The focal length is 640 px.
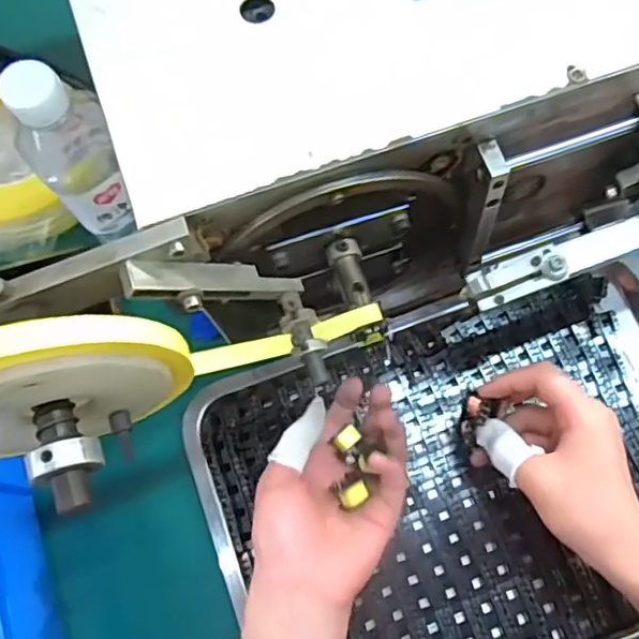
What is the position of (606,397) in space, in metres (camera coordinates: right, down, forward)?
(0.227, 0.062, 0.474)

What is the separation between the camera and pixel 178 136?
1.058ft

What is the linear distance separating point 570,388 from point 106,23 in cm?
31.3

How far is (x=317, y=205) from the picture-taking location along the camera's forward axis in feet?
1.077

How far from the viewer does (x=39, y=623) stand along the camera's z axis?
44.9cm

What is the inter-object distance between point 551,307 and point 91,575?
1.343 feet

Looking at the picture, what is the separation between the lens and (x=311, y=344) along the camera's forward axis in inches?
13.41

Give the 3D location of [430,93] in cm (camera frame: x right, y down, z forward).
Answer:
(5.7, -10.8, 31.6)

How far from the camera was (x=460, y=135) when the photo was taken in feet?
1.050

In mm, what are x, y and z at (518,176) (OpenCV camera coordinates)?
(122, -84, 379)

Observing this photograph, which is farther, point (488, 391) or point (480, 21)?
point (488, 391)

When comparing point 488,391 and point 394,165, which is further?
point 488,391

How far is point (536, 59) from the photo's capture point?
315mm

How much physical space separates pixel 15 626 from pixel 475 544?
307 mm

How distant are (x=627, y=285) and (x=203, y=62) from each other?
36.4cm

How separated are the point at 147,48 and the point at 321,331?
16.2 centimetres

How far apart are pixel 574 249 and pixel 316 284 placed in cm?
15.9

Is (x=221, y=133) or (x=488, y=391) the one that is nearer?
(x=221, y=133)

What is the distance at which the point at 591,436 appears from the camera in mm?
350

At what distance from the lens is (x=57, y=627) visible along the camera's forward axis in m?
0.481

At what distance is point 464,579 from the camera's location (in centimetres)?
44.7
